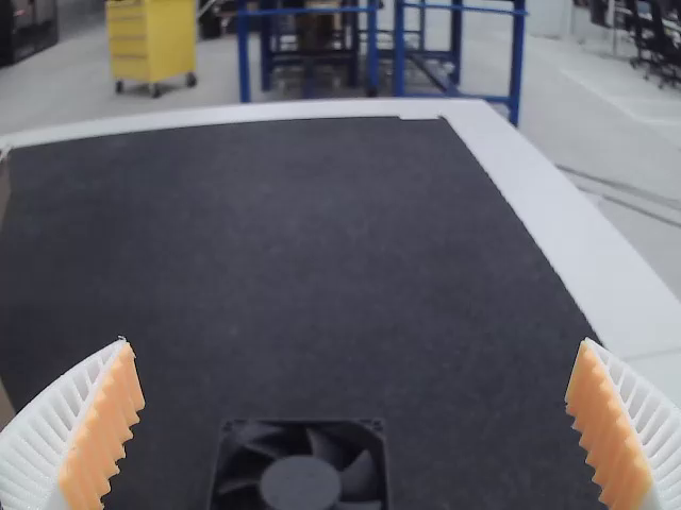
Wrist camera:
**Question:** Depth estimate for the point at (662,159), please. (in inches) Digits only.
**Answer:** 106.7

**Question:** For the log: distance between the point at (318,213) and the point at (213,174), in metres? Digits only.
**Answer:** 0.197

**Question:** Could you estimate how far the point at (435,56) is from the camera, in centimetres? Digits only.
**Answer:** 319.3

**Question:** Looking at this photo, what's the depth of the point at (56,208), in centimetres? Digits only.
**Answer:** 67.5

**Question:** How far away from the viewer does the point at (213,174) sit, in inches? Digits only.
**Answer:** 29.8

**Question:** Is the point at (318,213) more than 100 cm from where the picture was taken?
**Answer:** No.

